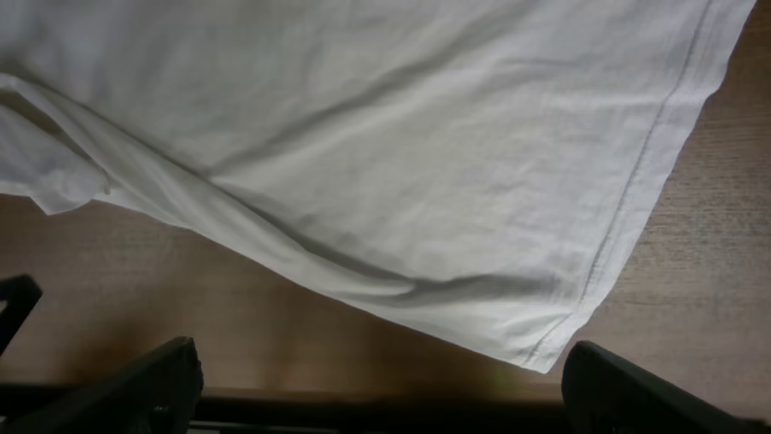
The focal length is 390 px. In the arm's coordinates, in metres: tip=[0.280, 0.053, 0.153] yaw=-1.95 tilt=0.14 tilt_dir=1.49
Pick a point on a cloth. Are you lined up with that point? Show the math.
Cloth: pixel (418, 148)
Where the gripper would land: (420, 152)
Offset right in the picture ≈ -0.001 m
Offset up in the picture ≈ 0.002 m
Picture right, in the arm's axes = (cos(yaw), sin(yaw)) = (cos(-1.95), sin(-1.95)) = (-0.370, -0.929)
Picture up, in the arm's axes = (-sin(yaw), cos(yaw)) = (0.929, -0.370)
Move = offset right · picture right + offset up · picture up = -0.001 · (-0.370, -0.929) + 0.002 · (0.929, -0.370) = (0.002, 0.000) m
Goal = tip + move = (0.280, 0.053) + (0.002, 0.000) = (0.282, 0.053) m
Distance to move = √(0.002² + 0.000²) = 0.002 m
Lined up (within 0.02 m)? 0.002 < 0.02, so yes
